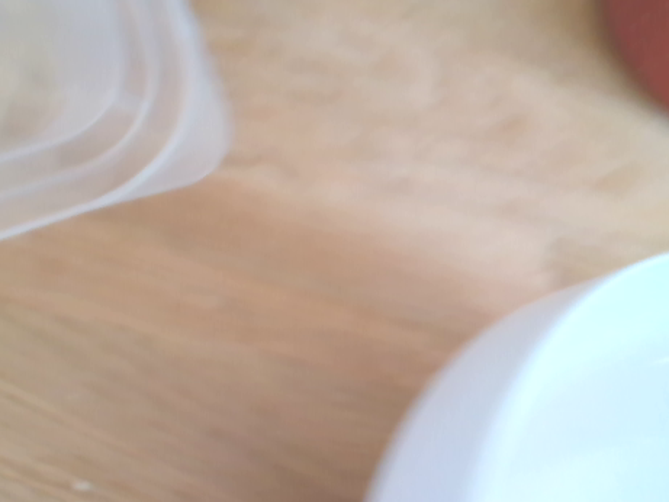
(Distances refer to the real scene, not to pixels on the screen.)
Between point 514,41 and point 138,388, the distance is 146 millimetres.
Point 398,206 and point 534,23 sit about 83 millimetres from each other.
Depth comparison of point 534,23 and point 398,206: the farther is point 534,23.
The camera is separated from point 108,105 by 175 millimetres.
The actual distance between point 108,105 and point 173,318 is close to 45 millimetres.
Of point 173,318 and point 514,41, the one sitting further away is point 514,41.
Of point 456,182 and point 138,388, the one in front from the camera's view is point 138,388.
